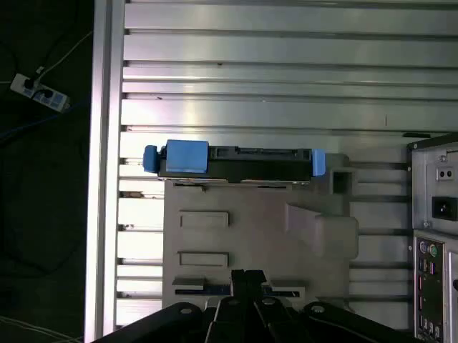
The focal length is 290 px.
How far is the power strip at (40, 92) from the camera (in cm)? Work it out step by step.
Physical span ≈ 7.2 cm
Edge pixels: (37, 102), (44, 85)
Apparent span = √((44 - 37)² + (102 - 85)²) = 18 px
Distance = focal length × physical span / apparent span = 290 × 7.2 / 18 = 116.0 cm
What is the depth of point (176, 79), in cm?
34.6
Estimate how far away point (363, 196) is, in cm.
33.9
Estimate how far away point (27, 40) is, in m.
1.175
